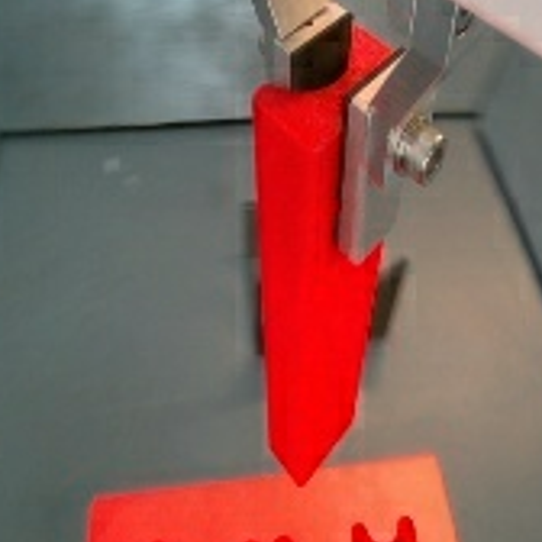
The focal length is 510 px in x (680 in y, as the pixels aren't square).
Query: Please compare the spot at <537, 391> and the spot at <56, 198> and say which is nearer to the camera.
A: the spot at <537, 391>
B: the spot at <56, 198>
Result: A
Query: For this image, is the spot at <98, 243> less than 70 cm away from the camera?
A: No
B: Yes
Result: B
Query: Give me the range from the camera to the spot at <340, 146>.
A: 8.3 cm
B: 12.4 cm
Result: B
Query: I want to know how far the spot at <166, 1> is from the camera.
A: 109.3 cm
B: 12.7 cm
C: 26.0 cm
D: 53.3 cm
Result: D
